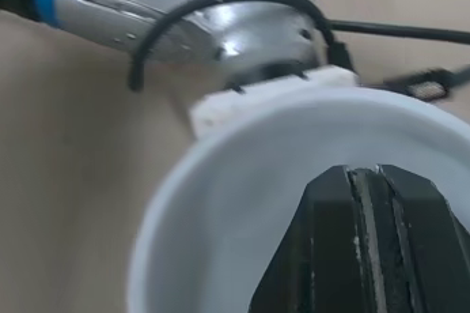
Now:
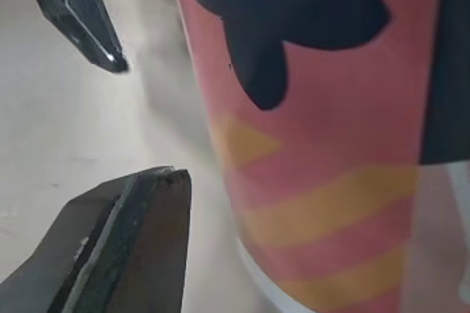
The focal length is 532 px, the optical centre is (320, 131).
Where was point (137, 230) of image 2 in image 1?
on the gripper
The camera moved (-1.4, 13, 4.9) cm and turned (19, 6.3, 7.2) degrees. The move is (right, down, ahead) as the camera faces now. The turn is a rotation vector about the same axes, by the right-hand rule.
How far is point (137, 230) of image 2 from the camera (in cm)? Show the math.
In image 1: it moves with the camera, so can't triangulate
Depth ≈ 7.0 cm
